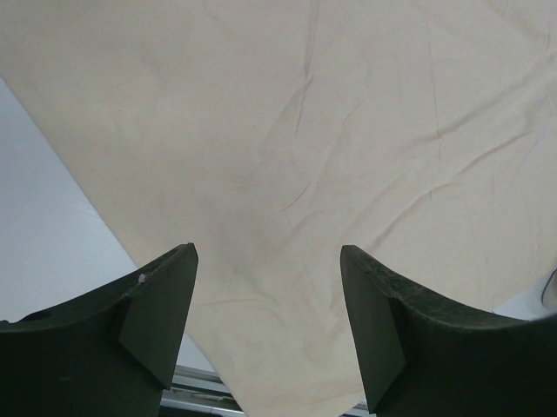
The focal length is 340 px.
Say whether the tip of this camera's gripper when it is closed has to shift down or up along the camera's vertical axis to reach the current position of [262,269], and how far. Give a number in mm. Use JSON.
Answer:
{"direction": "down", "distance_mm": 43}

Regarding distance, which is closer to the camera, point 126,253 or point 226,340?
point 126,253

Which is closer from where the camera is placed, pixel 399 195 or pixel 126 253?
pixel 126 253

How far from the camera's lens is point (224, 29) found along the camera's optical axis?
292 mm

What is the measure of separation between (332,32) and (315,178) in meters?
0.136

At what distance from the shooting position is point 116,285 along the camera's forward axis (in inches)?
3.79

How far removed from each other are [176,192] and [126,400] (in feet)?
0.822

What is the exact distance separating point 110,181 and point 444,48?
0.347 metres

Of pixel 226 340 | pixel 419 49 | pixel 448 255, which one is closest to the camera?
pixel 419 49

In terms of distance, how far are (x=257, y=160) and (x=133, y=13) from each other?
0.157 metres

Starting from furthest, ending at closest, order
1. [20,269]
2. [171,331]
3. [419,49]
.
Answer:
1. [419,49]
2. [20,269]
3. [171,331]

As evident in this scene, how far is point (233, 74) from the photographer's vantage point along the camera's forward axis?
0.303 metres

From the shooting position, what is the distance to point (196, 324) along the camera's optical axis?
0.355m

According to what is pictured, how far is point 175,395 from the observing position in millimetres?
380

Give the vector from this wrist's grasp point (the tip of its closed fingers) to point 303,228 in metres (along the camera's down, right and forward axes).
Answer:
(-0.001, 0.029, 0.204)

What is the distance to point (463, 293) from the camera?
0.419 meters

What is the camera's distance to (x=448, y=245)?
39.7 cm

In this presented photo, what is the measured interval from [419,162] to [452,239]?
104 millimetres

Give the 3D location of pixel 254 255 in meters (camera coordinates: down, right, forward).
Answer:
(0.044, -0.027, 0.350)

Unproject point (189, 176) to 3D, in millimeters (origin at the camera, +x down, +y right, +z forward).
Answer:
(-34, -85, 316)

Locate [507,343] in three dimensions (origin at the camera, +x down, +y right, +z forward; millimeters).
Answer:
(17, 30, 44)

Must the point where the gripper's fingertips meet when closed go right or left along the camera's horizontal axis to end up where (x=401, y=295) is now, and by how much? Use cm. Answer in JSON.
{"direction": "right", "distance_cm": 3.7}

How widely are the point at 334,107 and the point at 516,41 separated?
210 millimetres

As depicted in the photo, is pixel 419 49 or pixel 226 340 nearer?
pixel 419 49

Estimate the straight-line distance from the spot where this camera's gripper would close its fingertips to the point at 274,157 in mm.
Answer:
193

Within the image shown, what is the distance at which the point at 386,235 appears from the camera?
377 millimetres

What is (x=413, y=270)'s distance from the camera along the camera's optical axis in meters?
0.395
